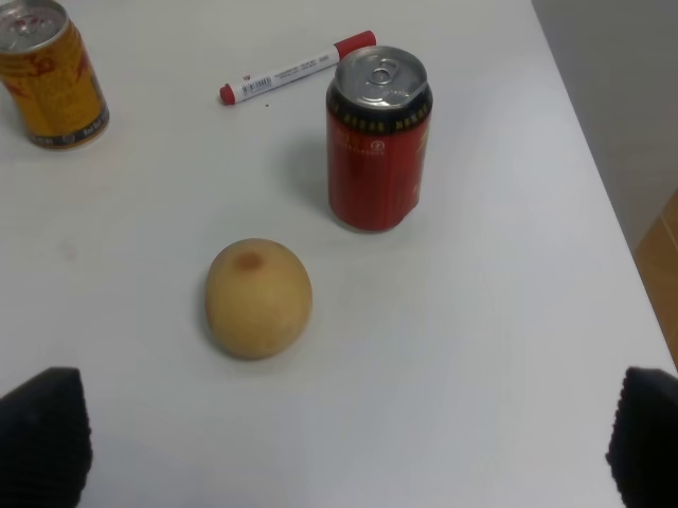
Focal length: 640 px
### please estimate depth for the surface at (x=618, y=57)
In cm, please. Leave out the unit.
84.2

### please estimate depth for the surface at (x=23, y=130)
In cm, please. Leave out the unit.
51.2

### please estimate depth for the surface at (x=81, y=401)
In cm, please. Leave out the unit.
11.7

### please estimate depth for the surface at (x=505, y=161)
In cm, please. Leave out the unit.
51.5

